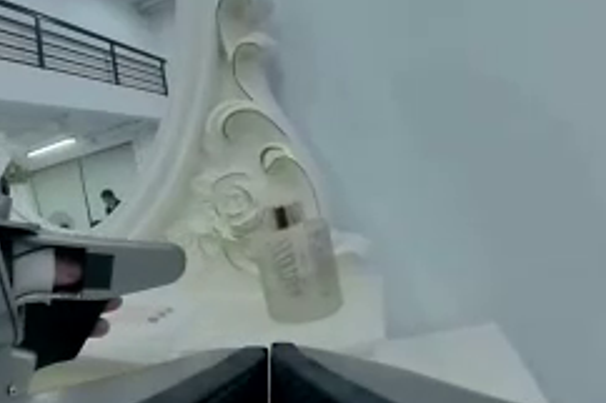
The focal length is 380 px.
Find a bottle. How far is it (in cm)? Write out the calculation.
Location: (291, 256)
Edge pixels: (258, 273), (333, 254)
Apparent span = √((333 − 258)² + (273 − 254)²) = 77 px
Real span ≈ 6.4 cm
Distance from the camera = focal length × real span ÷ apparent span = 380 × 6.4 ÷ 77 = 31.6 cm
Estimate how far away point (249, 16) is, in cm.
38.4
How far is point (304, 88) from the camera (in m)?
0.432
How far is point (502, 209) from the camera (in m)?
0.381
